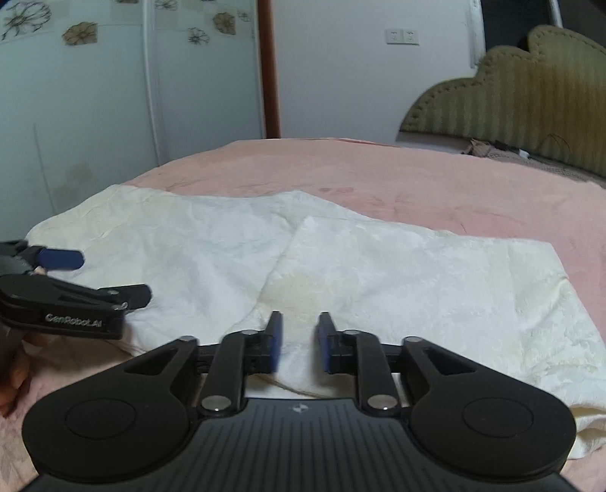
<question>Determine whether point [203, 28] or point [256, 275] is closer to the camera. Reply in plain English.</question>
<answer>It's point [256, 275].</answer>
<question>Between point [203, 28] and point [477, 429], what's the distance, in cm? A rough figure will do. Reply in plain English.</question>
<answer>It comes to 148 centimeters.</answer>
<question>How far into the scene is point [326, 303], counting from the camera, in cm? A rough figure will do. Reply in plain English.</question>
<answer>16 centimeters or so.</answer>
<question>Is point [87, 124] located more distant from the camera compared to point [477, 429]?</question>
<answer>yes</answer>
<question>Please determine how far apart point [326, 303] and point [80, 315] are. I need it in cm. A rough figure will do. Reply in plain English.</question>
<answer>Estimated: 14 centimeters.</answer>
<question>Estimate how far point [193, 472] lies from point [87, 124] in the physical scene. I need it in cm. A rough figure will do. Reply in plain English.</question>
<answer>It comes to 98 centimeters.</answer>
